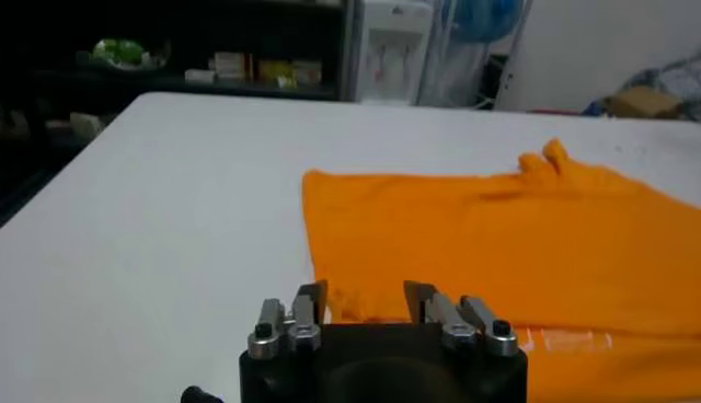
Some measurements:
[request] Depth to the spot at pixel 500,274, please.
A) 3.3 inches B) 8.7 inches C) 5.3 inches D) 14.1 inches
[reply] D
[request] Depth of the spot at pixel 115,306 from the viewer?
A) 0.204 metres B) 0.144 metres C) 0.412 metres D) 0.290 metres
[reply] D
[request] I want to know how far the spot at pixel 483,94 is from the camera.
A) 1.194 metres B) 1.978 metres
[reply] B
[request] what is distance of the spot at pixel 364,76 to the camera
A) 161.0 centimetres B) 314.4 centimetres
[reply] A
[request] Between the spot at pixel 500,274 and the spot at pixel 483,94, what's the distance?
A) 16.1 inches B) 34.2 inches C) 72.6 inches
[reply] C
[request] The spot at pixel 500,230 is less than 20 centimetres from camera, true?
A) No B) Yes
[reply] A
